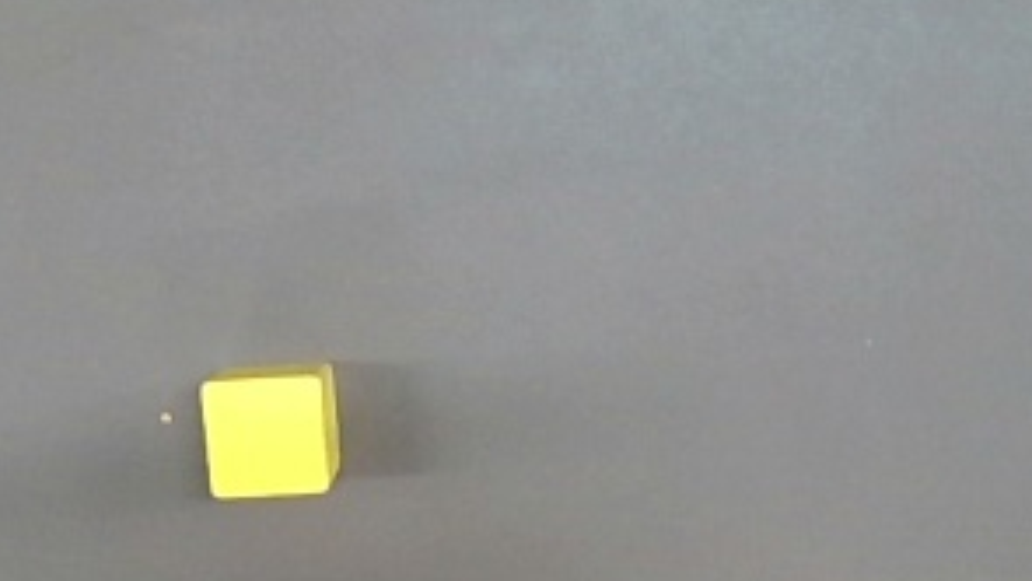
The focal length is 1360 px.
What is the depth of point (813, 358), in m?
0.59
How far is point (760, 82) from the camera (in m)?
0.57
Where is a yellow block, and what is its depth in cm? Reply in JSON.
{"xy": [267, 421], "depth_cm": 55.0}
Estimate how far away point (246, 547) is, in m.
0.61
